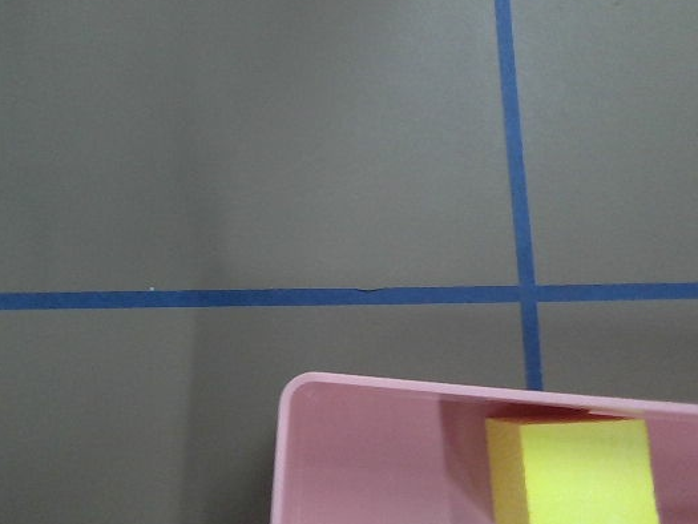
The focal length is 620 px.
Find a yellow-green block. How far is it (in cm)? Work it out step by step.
Location: (573, 490)
Endpoints: (492, 487), (652, 478)
Span in pixels = √((652 - 492)² + (487 - 478)²) = 160 px
Real span ≈ 8.1 cm
Depth = focal length · real span / span in pixels = 620 · 8.1 / 160 = 31.4 cm
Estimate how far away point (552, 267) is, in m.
0.38
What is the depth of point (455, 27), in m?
0.39
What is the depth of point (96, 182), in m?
0.38
